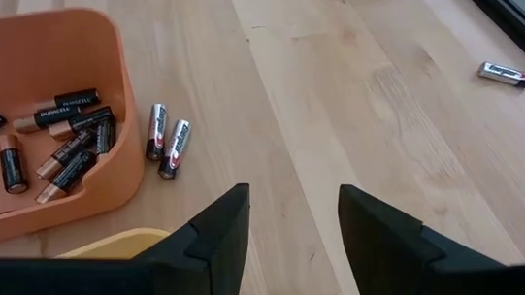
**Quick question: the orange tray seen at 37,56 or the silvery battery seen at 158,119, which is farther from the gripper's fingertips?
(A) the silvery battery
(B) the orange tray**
B

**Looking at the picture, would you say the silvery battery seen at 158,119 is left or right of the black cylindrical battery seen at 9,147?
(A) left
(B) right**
B

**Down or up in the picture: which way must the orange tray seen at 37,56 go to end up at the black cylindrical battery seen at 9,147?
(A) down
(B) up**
A

